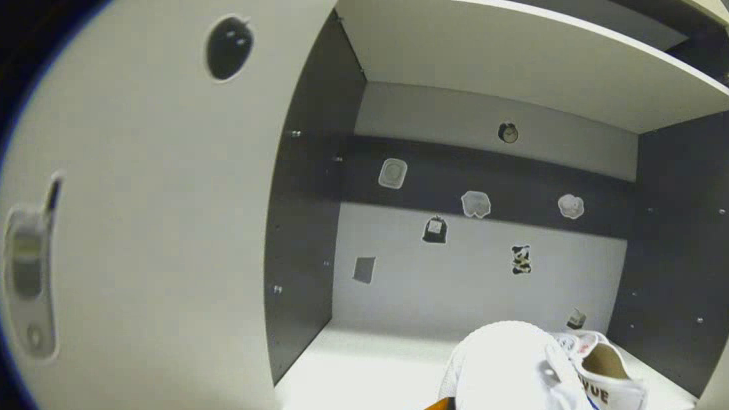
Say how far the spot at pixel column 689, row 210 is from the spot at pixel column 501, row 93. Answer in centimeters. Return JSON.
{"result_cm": 32.9}
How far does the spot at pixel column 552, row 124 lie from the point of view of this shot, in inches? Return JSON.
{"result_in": 16.3}
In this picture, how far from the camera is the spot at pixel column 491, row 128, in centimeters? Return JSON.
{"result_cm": 43.5}
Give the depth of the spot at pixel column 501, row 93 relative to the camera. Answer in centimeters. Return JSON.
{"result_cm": 41.6}
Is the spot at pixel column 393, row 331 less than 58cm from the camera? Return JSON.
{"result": true}
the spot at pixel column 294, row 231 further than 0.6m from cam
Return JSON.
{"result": false}
